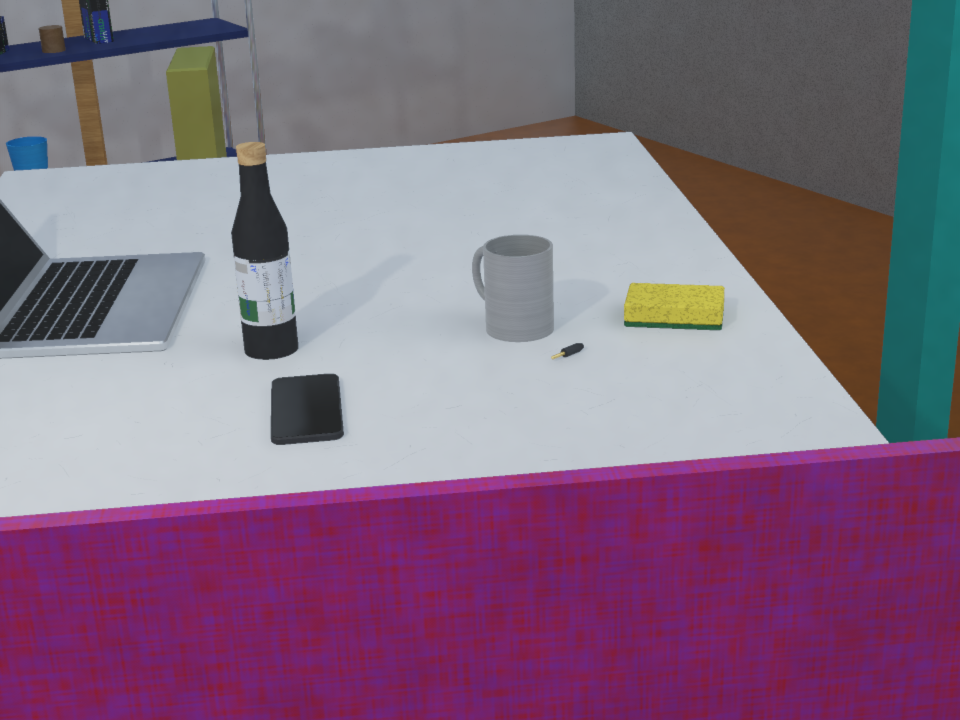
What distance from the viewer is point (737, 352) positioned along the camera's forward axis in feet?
4.955

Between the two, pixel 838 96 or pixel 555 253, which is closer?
pixel 555 253

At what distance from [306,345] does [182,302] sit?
19.9cm

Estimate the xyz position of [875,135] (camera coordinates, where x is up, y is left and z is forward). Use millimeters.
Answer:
(711, -1253, 4470)

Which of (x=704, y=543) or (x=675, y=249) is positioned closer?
(x=704, y=543)

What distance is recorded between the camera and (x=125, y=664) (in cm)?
102.0

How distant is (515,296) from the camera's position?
5.039ft

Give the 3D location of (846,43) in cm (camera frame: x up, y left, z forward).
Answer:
(100.5, -116.4, 448.0)

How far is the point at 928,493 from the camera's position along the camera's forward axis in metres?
1.036

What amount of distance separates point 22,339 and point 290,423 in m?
0.400

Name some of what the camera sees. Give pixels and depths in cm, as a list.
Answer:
- mug [516, 287]: 153.2 cm
- sponge [674, 306]: 156.6 cm

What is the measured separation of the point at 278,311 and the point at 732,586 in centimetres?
65.9

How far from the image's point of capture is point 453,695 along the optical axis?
1.062 m

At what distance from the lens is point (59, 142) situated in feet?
15.543

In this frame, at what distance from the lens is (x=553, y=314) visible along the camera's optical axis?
62.10 inches

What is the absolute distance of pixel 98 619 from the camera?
1.003 meters

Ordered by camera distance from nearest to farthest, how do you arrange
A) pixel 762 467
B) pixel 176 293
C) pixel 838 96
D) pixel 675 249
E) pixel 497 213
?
1. pixel 762 467
2. pixel 176 293
3. pixel 675 249
4. pixel 497 213
5. pixel 838 96

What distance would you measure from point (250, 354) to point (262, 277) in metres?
0.095
